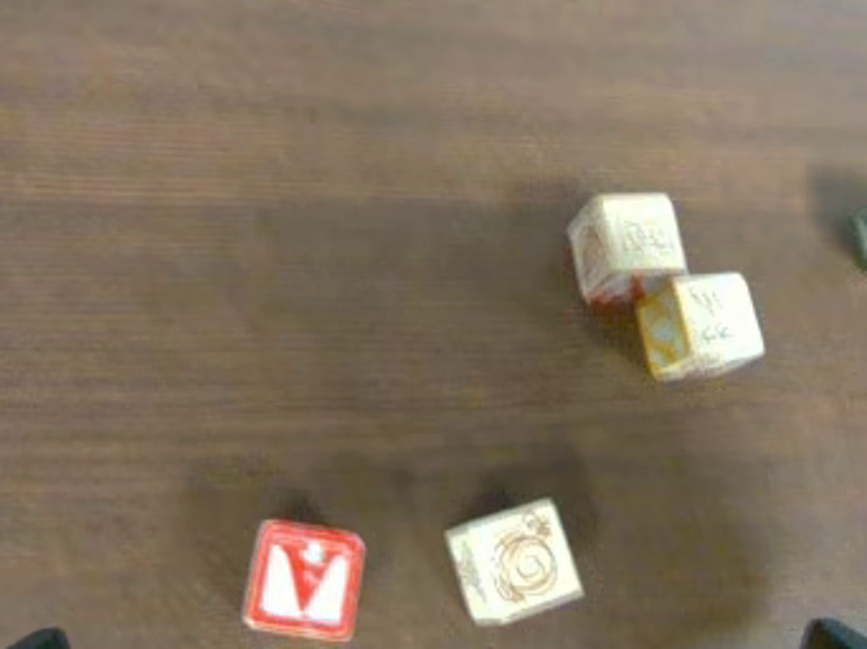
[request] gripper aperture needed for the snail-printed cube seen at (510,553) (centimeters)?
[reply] 3.6 cm
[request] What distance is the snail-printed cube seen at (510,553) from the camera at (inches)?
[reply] 10.2 in
